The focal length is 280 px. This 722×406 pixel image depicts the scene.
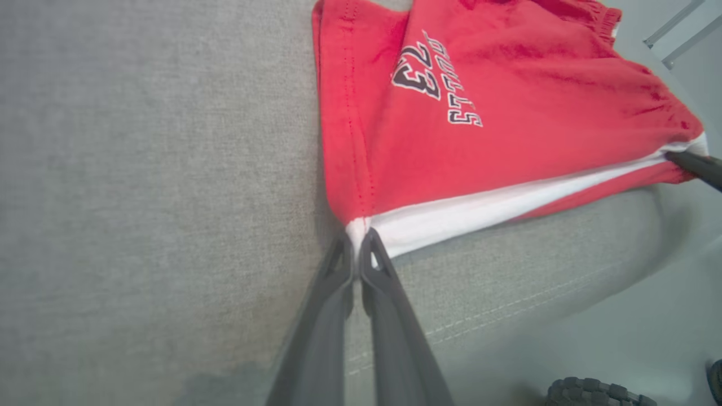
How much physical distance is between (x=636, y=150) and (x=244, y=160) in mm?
257

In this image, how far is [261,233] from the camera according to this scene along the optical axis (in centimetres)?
10.9

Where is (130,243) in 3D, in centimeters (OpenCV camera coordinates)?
(-7.8, 0.9, 9.1)

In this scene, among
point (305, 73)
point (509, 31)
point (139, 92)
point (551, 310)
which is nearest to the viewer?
point (139, 92)

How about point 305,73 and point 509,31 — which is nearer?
point 305,73

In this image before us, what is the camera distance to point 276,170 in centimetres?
11.7

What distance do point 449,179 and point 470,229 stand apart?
29mm

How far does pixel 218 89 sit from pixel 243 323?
97mm

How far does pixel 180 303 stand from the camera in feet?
0.306

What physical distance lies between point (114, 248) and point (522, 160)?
19.3 cm

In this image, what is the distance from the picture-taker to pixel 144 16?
0.384ft

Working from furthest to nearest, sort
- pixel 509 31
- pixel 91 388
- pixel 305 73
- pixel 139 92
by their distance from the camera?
pixel 509 31 > pixel 305 73 > pixel 139 92 > pixel 91 388

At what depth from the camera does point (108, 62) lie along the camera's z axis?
0.104 meters

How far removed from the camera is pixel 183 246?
0.097m

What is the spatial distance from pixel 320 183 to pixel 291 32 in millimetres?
86

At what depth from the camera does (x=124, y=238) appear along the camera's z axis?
9.0 cm

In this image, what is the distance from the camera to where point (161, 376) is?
0.286 ft

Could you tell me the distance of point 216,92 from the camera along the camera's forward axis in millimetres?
117

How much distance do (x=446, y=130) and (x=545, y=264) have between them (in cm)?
10.3

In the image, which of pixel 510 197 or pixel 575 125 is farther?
pixel 575 125

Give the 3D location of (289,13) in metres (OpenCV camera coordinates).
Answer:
(-0.039, -0.110, 0.147)

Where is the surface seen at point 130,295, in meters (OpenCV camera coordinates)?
(-0.076, 0.026, 0.088)

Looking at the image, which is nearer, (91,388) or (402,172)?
(91,388)
